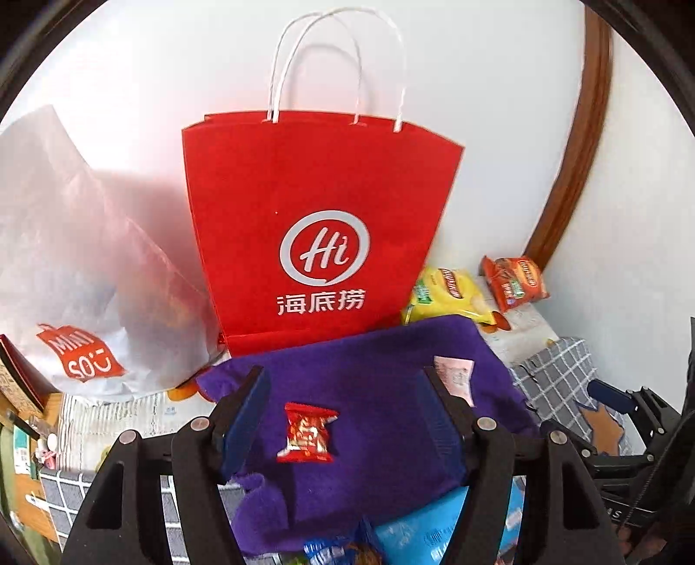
How far from the camera would you say the small red snack packet at (309, 433) is? Round it. Say it as you would aloud.
Answer:
twenty-four centimetres
how about pixel (547, 405), is it farther than 73 centimetres from the camera
Answer:
no
Looking at this photo, is the red paper bag at (322, 209) or the pink packet at (455, 377) farther from where the picture was taken?
Answer:
the pink packet
If I drew a straight line from pixel (448, 353) to pixel (547, 405), how long would it be? Round it. Say it as you would aloud.
Answer:
twenty centimetres
More than 50 centimetres between the camera and pixel (448, 353)?
Answer:
no
So how far away from us is the purple cloth at (382, 435) in this picture? Round it. Say it as you would aloud.
Answer:
twenty-seven centimetres
